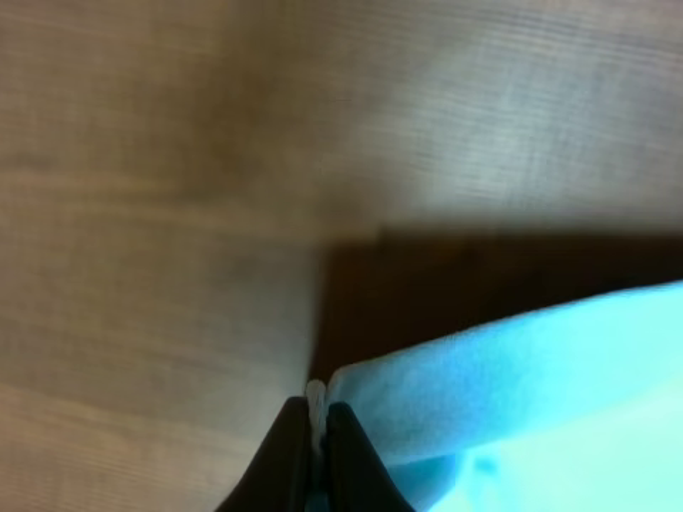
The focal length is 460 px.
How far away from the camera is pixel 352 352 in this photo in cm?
21.2

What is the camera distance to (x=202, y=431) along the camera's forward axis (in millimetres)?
230

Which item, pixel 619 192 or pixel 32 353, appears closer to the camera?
pixel 619 192

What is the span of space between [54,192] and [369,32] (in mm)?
151

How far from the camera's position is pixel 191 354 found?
0.714 feet

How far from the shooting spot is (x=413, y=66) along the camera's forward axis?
0.579ft

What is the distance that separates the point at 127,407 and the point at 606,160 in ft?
0.802

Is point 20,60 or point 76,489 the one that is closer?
point 20,60

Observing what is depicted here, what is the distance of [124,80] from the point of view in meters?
0.184

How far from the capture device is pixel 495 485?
8.56 inches

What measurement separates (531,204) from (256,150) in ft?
0.371

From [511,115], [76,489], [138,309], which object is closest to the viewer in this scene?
[511,115]

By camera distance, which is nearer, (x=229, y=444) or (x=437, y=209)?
(x=437, y=209)

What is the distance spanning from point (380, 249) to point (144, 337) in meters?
0.120

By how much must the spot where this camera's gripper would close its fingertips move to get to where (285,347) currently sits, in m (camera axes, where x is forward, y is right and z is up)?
(0.118, -0.021, -0.009)

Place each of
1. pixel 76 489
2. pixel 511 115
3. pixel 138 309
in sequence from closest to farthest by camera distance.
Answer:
pixel 511 115 < pixel 138 309 < pixel 76 489

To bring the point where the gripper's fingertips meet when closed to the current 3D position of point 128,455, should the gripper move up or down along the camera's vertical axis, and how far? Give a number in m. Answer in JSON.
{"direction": "down", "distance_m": 0.072}

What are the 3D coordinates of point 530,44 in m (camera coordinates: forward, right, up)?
(0.172, 0.069, 0.078)

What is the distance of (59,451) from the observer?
0.240m

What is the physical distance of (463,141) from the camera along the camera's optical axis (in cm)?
18.3

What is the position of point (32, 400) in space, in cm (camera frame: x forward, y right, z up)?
(23.2, -16.2, -7.5)

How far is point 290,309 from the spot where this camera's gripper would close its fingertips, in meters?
0.115

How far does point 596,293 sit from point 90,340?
0.760 ft

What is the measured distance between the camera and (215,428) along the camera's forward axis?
0.229 m

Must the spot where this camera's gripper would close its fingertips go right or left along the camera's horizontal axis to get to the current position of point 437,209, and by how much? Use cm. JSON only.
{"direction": "right", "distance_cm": 4.5}

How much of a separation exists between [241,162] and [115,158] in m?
0.055

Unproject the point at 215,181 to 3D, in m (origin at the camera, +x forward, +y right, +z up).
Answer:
(0.193, -0.053, 0.032)
